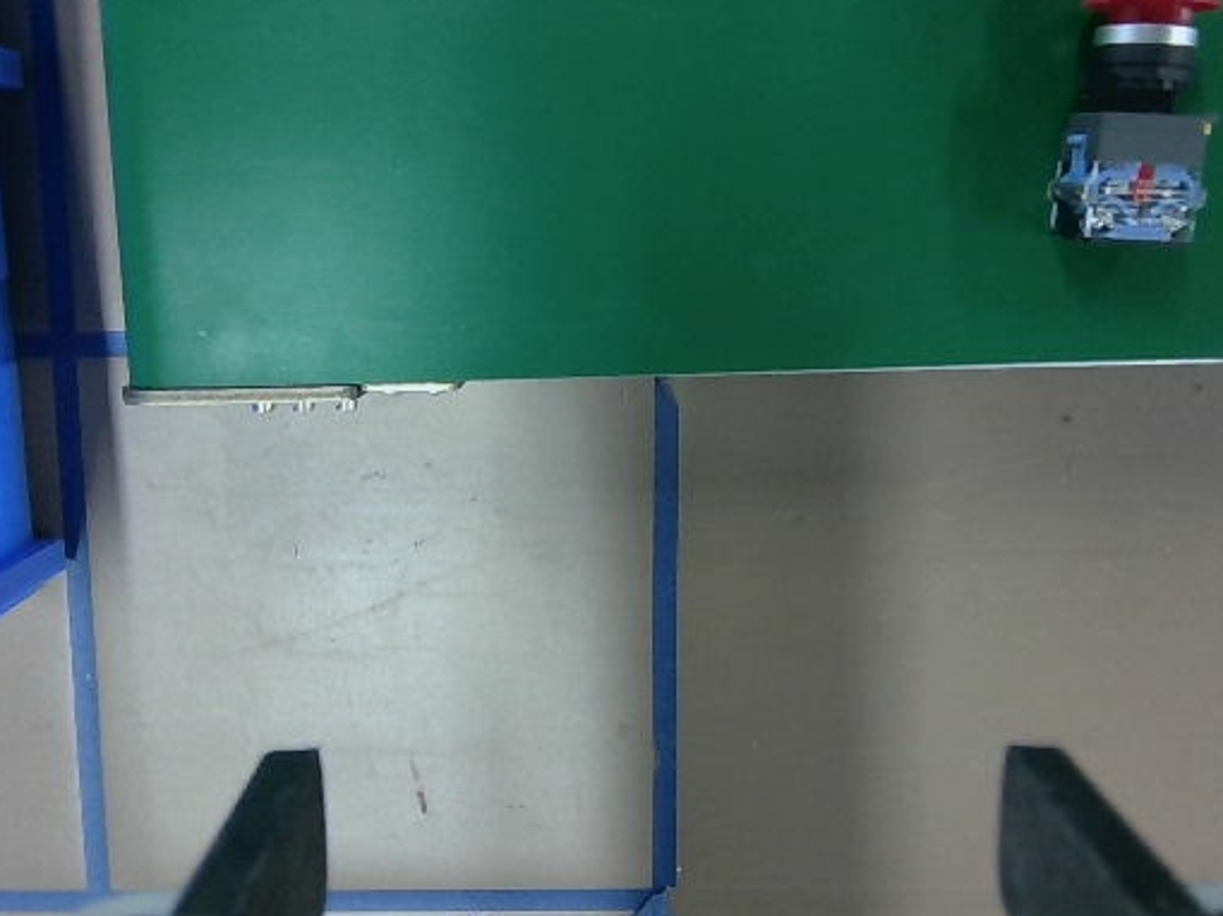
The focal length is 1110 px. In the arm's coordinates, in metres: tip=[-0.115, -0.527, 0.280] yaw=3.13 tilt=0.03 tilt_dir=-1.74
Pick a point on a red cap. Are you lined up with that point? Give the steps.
Red cap: at (1147, 1)
Spot straight below the gripper: (619, 457)
Offset right in the image ≈ 0.163 m
Offset up in the image ≈ 0.154 m
Image right, in the arm's axes = (cos(yaw), sin(yaw)) = (cos(3.13), sin(3.13)) = (-1.000, 0.012)
Image up, in the arm's axes = (-sin(yaw), cos(yaw)) = (-0.012, -1.000)
Move = offset right × image right + offset up × image up = 0.163 × (-1.000, 0.012) + 0.154 × (-0.012, -1.000) = (-0.165, -0.152) m
New position = tip + move = (-0.115, -0.527) + (-0.165, -0.152) = (-0.280, -0.679) m
Length of the move = √((-0.165)² + (-0.152)²) = 0.224 m
Lined up (within 0.02 m)? 0.224 ≥ 0.02, so no
